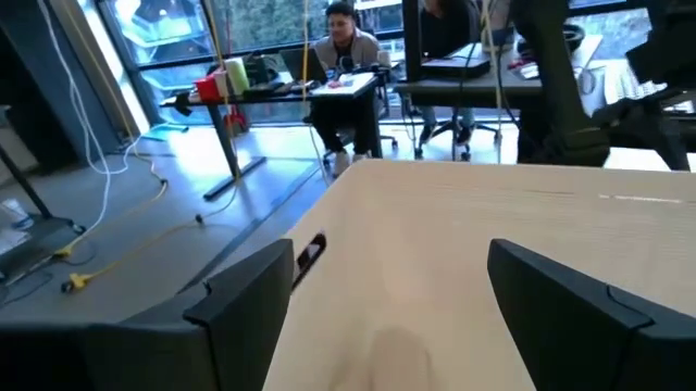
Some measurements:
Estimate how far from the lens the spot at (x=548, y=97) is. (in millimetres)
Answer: ~571 mm
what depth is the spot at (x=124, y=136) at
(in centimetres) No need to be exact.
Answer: ~414 cm
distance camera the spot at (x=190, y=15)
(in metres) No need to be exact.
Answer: ~3.68 m
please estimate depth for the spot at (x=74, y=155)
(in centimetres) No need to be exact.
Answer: ~366 cm
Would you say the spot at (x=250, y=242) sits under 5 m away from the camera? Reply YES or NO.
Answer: YES
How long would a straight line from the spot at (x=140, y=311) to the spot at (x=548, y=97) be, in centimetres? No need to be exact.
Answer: ~201 cm
